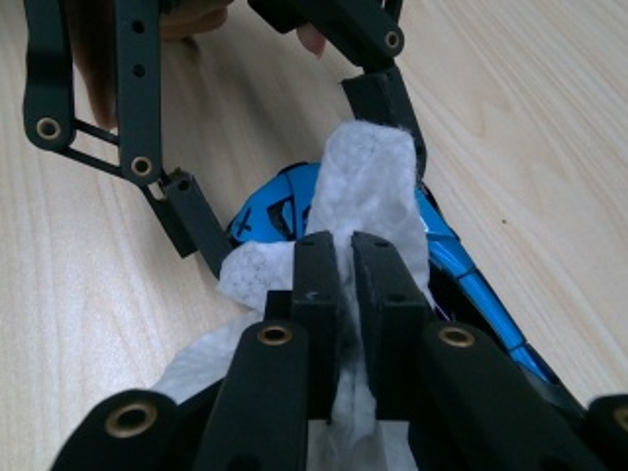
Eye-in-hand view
The white wipe at 367,193 appears at a camera distance of 94mm.
The surface at 104,91 appears at a camera distance of 115mm.
The surface at 554,332 appears at a camera distance of 148mm.
The surface at 75,336 appears at a camera distance of 130mm.
The surface at 373,324 appears at a camera distance of 66mm.
The surface at 436,328 appears at a camera distance of 64mm.
Between the surface at 59,263 and the white wipe at 367,193, the distance is 110mm.
